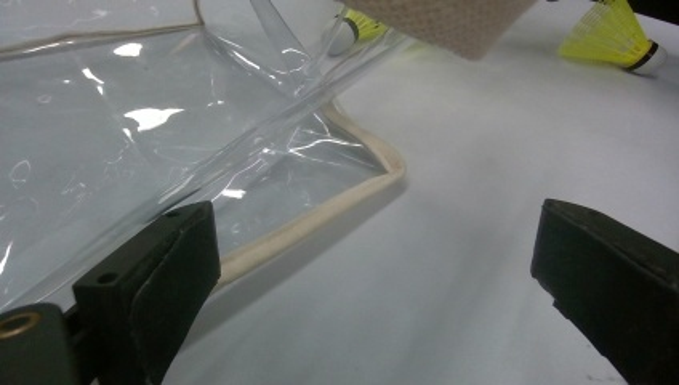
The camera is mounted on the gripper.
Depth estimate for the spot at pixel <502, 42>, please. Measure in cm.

Looks like 34.6 cm.

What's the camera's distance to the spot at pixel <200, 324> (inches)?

Depth: 4.9 in.

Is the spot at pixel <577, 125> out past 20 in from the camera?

No.

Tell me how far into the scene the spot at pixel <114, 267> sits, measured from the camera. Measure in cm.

The camera is 6.1 cm from the spot at pixel <114, 267>.

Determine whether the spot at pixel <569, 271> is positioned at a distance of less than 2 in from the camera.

No.

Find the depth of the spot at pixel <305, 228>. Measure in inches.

5.6 in or so.

